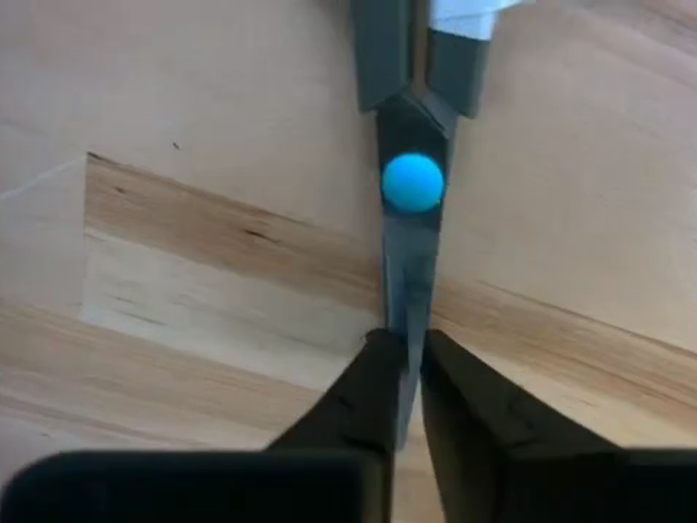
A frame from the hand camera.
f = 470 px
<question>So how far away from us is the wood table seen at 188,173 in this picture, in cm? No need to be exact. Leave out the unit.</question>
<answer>10</answer>
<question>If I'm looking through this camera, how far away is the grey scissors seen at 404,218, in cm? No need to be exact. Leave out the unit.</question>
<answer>9</answer>
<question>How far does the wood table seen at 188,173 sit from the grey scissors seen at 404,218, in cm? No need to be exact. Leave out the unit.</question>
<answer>5</answer>
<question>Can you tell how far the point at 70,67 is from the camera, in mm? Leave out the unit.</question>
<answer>90</answer>
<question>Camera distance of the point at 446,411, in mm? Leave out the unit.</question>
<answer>80</answer>
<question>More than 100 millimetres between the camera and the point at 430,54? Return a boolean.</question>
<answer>false</answer>
